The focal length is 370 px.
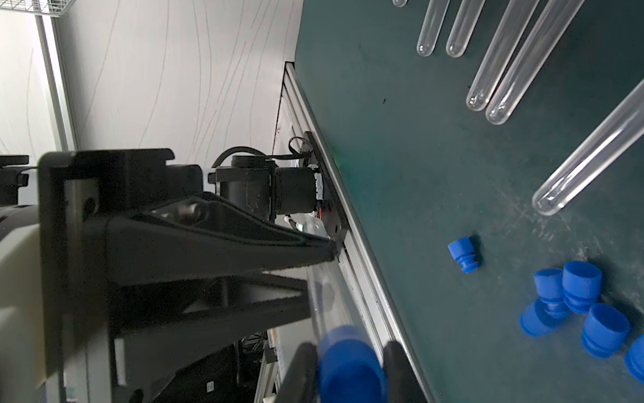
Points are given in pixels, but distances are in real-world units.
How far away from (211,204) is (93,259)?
0.150 feet

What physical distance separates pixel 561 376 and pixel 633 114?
0.433 ft

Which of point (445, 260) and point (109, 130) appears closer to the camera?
point (445, 260)

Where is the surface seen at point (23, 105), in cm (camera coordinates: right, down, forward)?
(-50.8, -15.8, 65.2)

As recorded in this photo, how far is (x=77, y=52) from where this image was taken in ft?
2.028

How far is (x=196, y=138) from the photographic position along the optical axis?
2.506 feet

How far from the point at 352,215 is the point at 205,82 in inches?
16.76

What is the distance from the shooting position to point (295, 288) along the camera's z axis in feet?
0.524

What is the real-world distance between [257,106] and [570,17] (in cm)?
63.3

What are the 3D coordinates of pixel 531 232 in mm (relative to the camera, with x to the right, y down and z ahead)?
(122, 16, 211)

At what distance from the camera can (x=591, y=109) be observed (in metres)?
0.172

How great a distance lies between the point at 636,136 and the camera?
15.5 cm

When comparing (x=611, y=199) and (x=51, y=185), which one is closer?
(x=51, y=185)

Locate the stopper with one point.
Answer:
[352, 386]

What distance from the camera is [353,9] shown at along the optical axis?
0.425 metres

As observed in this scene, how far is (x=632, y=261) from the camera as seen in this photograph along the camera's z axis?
16.3cm

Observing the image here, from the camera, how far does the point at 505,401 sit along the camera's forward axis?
240 millimetres
